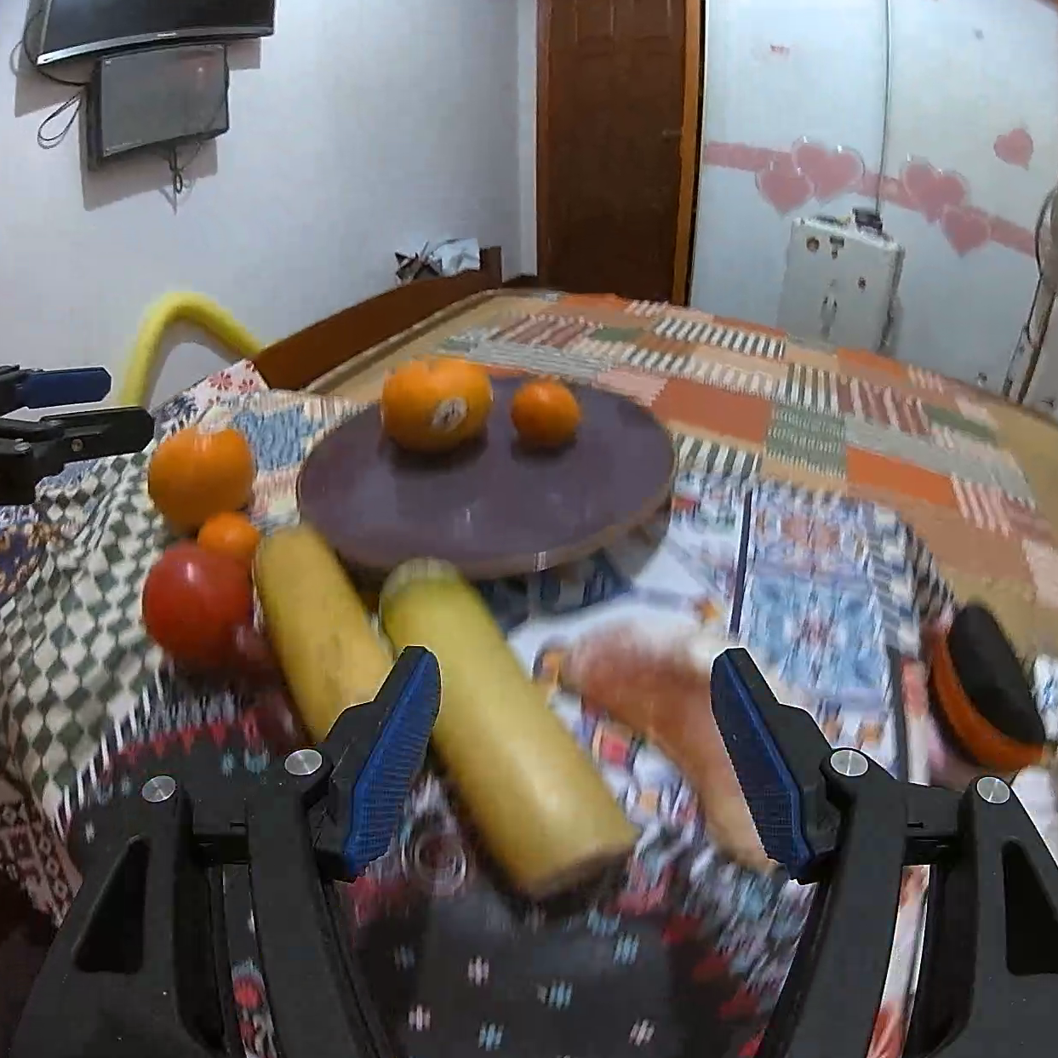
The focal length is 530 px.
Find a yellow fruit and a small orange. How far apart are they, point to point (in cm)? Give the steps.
Yellow fruit: at (503, 733), depth: about 13.2 cm
Small orange: at (546, 411), depth: about 28.5 cm
Difference across the image: about 11.9 cm
Depth difference = 28.5 - 13.2 = 15.3 cm
Distance = sqrt(difference across the image^2 + depth difference^2) = sqrt(11.9^2 + 15.3^2) = 19.4 cm
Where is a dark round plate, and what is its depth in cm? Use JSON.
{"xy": [418, 511], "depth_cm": 24.9}
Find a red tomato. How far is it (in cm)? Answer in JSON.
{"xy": [197, 605], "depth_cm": 15.4}
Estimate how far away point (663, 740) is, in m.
0.160
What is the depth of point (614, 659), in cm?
17.4
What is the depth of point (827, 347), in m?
1.086
